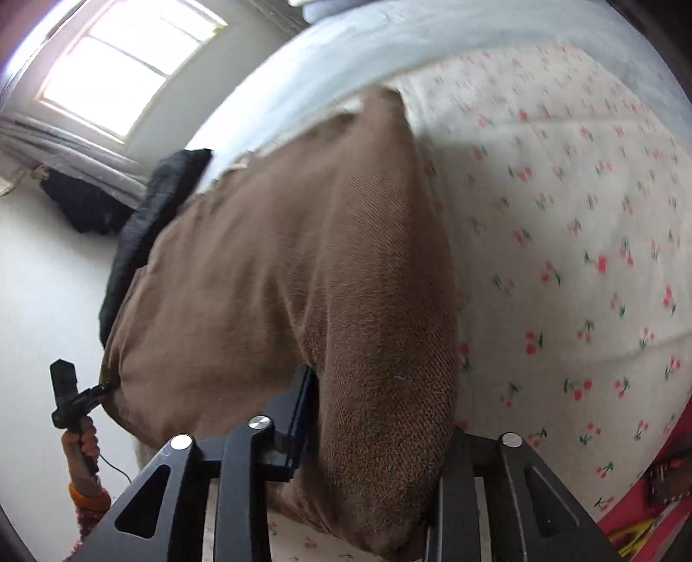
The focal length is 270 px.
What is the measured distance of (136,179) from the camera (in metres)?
1.419

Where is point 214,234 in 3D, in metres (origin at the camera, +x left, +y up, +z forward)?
(0.135, 0.068, 0.244)

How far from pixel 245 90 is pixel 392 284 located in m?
1.149

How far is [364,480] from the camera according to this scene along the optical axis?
0.065m

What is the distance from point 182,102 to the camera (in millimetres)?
1418

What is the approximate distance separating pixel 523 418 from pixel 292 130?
0.434 m

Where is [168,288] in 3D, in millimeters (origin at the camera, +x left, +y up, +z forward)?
(209, 14, 264)

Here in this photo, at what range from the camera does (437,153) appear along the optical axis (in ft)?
0.616

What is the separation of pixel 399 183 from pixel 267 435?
0.116 meters

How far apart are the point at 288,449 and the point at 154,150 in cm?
253.9

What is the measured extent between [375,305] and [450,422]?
0.044 meters

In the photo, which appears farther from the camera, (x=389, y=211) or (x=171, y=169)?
(x=171, y=169)

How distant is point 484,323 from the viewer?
0.137 metres

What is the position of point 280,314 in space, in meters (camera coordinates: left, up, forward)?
(0.039, -0.008, 0.154)

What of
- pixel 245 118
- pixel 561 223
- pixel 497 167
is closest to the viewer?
pixel 561 223

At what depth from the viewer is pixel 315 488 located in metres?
0.077

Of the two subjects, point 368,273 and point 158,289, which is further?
point 158,289

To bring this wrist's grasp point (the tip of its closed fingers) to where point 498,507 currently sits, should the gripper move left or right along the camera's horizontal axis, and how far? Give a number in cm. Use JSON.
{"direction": "right", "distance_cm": 4.1}

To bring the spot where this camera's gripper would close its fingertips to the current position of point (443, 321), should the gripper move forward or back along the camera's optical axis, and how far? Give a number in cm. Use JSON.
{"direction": "back", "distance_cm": 4.3}

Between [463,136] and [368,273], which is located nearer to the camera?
[368,273]

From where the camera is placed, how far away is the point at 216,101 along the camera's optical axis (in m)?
1.581

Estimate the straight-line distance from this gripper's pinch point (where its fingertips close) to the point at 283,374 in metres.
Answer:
0.040

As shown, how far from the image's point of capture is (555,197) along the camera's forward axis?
0.417ft

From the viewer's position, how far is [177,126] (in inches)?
60.44

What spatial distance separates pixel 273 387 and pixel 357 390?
0.278 ft

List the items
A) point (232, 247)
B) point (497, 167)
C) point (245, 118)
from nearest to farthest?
point (497, 167) < point (232, 247) < point (245, 118)

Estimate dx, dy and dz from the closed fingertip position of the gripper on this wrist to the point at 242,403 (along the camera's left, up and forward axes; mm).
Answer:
(68, -28, 23)
